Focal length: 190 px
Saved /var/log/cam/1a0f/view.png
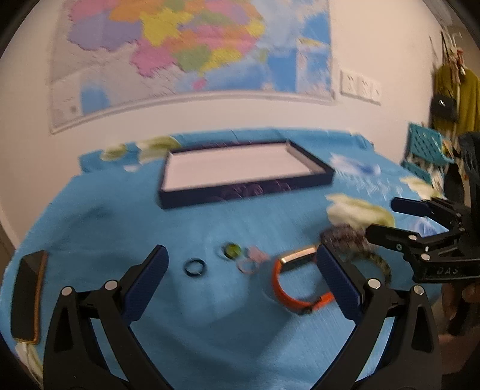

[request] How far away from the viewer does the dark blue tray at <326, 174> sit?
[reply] Around 29.5 centimeters.
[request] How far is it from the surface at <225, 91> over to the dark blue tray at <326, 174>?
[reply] It comes to 32.8 centimeters.
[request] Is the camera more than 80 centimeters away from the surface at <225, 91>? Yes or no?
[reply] No
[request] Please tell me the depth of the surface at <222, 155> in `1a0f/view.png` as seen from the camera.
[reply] Approximately 41.2 centimeters.
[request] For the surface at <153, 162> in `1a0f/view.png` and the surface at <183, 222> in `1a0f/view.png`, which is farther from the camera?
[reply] The surface at <153, 162> in `1a0f/view.png`.
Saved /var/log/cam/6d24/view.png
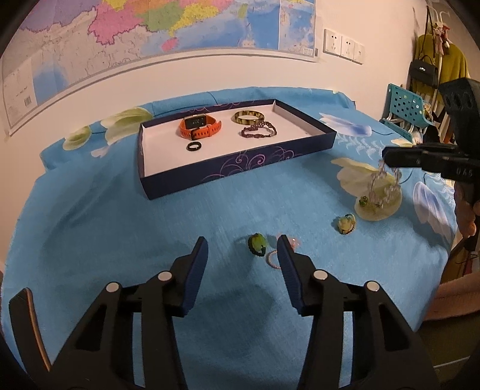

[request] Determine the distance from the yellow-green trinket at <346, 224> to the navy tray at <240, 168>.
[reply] They're about 13.7 centimeters apart.
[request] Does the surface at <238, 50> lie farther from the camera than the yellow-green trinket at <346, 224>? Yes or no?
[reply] Yes
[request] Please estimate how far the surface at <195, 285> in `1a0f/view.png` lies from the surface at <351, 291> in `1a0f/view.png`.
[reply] roughly 13.4 centimeters
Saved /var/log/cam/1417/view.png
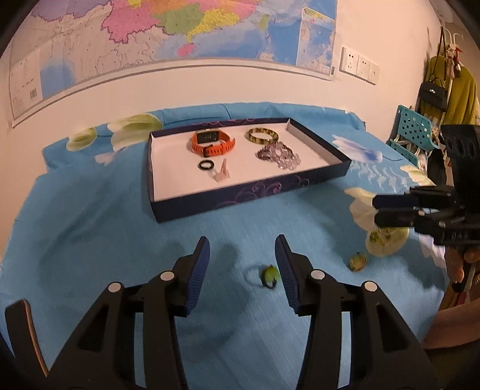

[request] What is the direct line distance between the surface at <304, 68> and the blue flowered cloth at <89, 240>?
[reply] I'd say 56.7 centimeters.
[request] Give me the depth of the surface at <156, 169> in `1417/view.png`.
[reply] Somewhere near 24.7 centimeters.
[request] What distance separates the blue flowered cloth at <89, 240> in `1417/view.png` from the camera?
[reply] About 14.6 centimeters from the camera.
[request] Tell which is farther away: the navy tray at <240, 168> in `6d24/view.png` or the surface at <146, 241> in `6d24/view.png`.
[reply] The navy tray at <240, 168> in `6d24/view.png` sits farther back.
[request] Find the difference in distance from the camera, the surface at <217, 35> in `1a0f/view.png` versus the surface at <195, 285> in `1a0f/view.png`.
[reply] My estimate is 18.7 centimeters.
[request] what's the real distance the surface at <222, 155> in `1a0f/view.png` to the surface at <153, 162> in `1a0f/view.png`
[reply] Estimated: 16.3 centimeters.
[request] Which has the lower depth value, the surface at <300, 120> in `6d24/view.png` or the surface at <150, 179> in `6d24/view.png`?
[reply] The surface at <150, 179> in `6d24/view.png`, it seems.
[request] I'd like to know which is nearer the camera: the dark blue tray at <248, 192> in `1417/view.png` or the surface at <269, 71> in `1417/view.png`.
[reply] The dark blue tray at <248, 192> in `1417/view.png` is nearer.
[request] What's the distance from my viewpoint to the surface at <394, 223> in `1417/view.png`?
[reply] The camera is 12.8 centimeters from the surface at <394, 223> in `1417/view.png`.
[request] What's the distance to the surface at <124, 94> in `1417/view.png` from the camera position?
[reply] It's roughly 28.7 centimeters from the lens.
